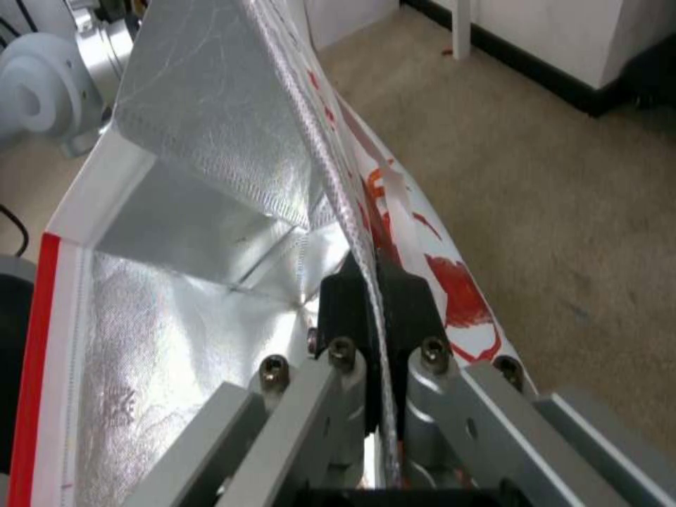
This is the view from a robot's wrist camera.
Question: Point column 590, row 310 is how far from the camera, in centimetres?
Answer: 59 cm.

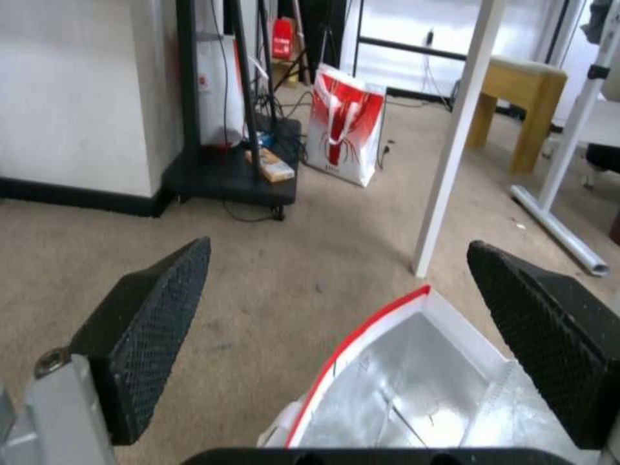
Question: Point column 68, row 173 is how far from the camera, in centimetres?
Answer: 88 cm.

